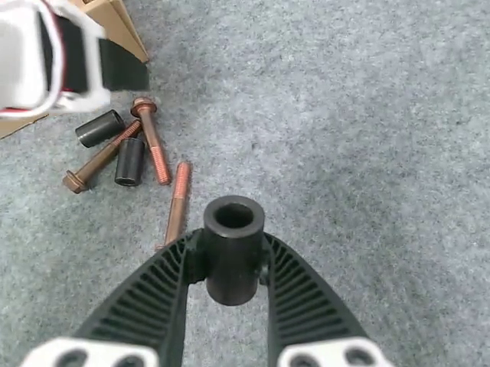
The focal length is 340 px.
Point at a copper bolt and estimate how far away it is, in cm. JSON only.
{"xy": [143, 108], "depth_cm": 27.8}
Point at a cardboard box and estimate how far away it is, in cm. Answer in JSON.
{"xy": [109, 13], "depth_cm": 25.4}
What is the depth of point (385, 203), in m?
0.234
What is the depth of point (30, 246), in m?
0.266
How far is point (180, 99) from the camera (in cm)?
29.1
